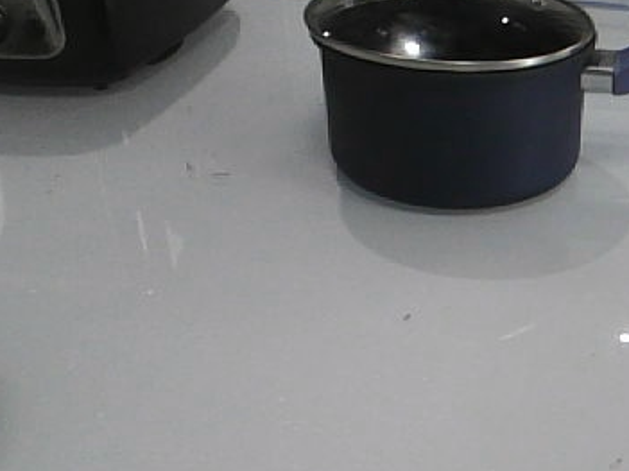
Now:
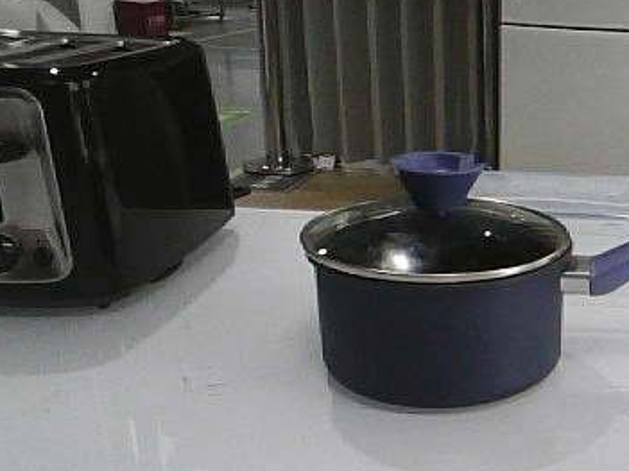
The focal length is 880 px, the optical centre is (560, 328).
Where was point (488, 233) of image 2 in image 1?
[505, 20]
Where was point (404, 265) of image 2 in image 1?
[415, 51]
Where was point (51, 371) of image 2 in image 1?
[51, 153]
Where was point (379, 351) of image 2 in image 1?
[388, 146]
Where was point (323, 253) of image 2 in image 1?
[329, 34]
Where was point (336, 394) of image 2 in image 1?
[344, 190]
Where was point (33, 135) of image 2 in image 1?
out of view
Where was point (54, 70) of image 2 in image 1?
out of view
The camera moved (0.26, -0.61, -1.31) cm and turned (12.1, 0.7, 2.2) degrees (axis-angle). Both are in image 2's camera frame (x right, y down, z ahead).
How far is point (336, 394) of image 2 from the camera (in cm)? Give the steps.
Match in image 1: (344, 190)
Lens distortion: small
Corrected for the turn = (344, 190) rotated by (-12.1, -0.7, -2.2) degrees = (333, 385)
Disparity in y = 385 - 394 = -9 px, too small to triangulate
Estimated depth: about 56.1 cm
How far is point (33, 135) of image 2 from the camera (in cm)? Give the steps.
Match in image 1: out of view, so can't triangulate
Estimated depth: about 60.0 cm
